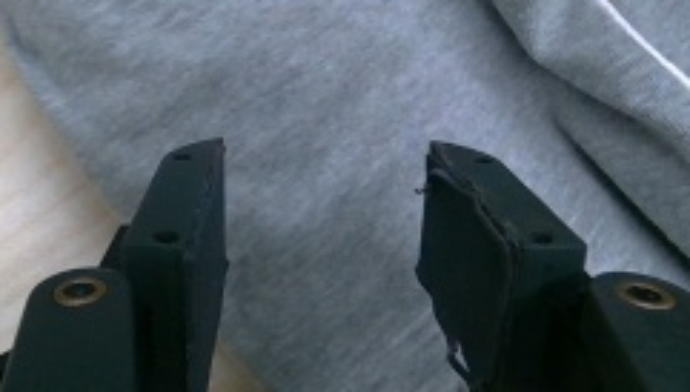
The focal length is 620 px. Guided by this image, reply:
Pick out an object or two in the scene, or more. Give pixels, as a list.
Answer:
- grey cloth (356, 35)

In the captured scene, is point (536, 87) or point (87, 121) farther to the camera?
point (536, 87)

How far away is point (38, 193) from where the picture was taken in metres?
0.139

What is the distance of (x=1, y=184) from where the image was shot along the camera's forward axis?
138 mm

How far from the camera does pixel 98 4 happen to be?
0.107 m

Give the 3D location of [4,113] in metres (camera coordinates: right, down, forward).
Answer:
(-0.084, -0.021, 0.145)

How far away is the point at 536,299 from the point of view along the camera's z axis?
0.256 feet

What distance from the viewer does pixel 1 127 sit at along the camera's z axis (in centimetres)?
14.3

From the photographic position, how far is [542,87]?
0.596ft

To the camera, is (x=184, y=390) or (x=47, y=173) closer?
(x=184, y=390)

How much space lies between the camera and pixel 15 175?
0.457ft

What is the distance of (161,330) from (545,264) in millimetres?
46

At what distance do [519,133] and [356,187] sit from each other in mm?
64

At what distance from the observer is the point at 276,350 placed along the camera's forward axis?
11.2 centimetres

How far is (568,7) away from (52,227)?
0.148m

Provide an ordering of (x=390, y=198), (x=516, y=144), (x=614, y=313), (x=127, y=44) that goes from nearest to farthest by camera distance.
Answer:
(x=614, y=313) → (x=127, y=44) → (x=390, y=198) → (x=516, y=144)

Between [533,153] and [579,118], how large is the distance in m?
0.018

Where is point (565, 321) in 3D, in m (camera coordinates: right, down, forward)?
(0.026, 0.015, 0.078)
